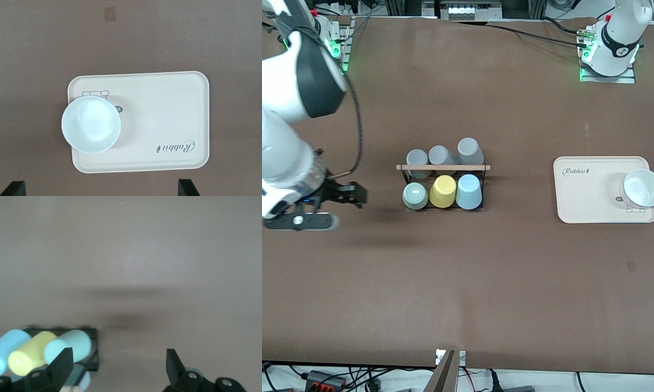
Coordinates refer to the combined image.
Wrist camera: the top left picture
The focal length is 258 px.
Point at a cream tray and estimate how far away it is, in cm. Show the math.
Location: (170, 118)
Endpoints: (137, 73), (141, 171)
Apparent span = √((141 − 137)² + (171 − 73)²) = 98 px
Actual span ≈ 22.2 cm
Distance = focal length × actual span / apparent span = 258 × 22.2 / 98 = 58.4 cm
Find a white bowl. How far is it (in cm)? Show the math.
Location: (91, 123)
Endpoints: (61, 124), (120, 124)
Apparent span = 120 − 61 = 59 px
Actual span ≈ 12.0 cm
Distance = focal length × actual span / apparent span = 258 × 12.0 / 59 = 52.5 cm
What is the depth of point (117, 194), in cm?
59.1
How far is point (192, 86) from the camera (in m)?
0.56
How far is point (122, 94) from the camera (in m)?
0.56
